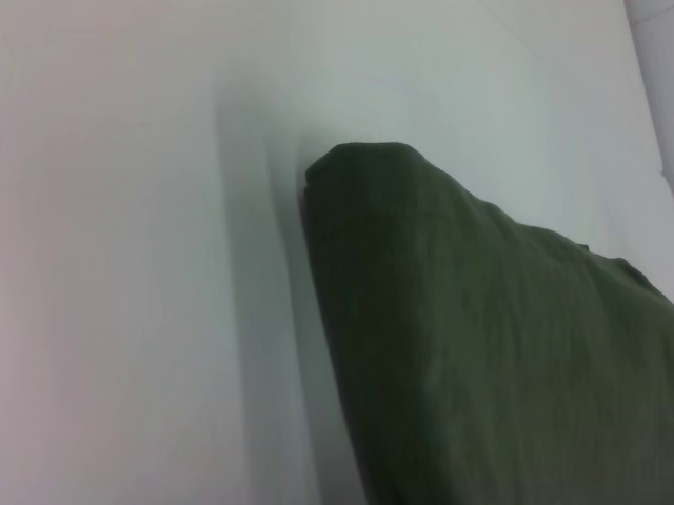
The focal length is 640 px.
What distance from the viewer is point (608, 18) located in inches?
25.62

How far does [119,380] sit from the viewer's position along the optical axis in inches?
5.70

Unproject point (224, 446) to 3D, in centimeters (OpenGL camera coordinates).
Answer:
(-2.6, -4.8, -16.2)

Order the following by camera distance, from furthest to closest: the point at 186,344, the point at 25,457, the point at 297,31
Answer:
the point at 297,31, the point at 186,344, the point at 25,457

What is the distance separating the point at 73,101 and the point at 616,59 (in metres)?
0.608

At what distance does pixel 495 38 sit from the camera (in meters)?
0.388

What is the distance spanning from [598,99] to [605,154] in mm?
59

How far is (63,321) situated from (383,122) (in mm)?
162

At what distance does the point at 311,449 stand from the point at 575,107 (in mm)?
390

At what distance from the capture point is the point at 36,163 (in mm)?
143

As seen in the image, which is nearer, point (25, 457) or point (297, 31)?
point (25, 457)

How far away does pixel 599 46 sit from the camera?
1.941 feet

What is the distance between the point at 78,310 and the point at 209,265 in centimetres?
4.0

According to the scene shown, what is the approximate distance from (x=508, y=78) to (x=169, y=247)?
0.941 feet

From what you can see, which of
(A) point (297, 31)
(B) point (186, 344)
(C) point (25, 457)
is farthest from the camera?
(A) point (297, 31)

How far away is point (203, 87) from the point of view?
0.188m

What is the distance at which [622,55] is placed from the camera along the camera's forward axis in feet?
2.166

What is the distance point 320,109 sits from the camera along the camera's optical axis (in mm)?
230

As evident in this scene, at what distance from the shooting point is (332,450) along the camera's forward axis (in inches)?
7.52

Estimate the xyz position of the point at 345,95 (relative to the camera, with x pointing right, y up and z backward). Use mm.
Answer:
(6, 62, -245)

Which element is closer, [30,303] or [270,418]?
[30,303]

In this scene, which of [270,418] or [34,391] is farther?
[270,418]

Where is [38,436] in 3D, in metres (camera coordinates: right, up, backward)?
(-0.058, -0.036, -0.129)
